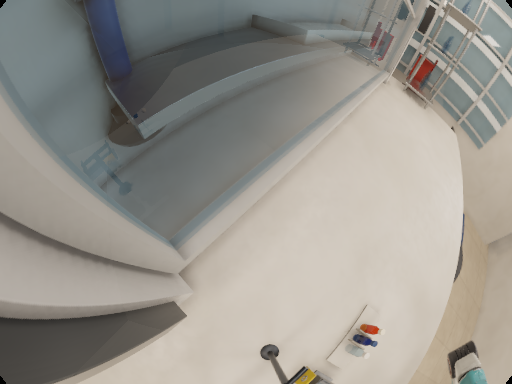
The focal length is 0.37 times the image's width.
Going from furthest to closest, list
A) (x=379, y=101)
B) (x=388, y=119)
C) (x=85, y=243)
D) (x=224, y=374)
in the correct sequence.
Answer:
(x=379, y=101) → (x=388, y=119) → (x=224, y=374) → (x=85, y=243)

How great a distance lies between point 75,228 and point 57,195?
0.125ft

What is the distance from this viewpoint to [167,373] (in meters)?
0.310

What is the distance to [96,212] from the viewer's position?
0.112 metres

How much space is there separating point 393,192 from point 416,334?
59.7 cm

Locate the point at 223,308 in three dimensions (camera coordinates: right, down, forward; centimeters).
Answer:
(-8.5, 30.4, 42.6)

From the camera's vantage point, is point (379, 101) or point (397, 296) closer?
point (397, 296)

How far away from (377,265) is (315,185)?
1.155ft

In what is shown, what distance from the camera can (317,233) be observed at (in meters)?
0.544

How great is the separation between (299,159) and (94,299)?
0.536 metres

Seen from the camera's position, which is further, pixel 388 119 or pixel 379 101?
pixel 379 101

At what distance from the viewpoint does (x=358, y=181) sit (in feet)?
2.129

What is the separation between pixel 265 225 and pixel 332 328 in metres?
0.373

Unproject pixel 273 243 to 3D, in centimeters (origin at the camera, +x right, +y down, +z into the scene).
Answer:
(4.9, 14.5, 52.0)

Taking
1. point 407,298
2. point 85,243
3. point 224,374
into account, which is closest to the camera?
point 85,243

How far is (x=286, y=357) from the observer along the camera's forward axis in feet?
1.216

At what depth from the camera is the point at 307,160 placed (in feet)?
2.186

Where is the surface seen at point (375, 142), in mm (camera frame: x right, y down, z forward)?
(576, -239, 769)

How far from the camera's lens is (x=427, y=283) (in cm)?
47.4

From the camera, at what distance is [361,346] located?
350 mm

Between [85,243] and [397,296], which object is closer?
[85,243]

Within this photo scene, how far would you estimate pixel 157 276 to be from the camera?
0.917 ft

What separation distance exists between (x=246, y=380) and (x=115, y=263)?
1.544ft
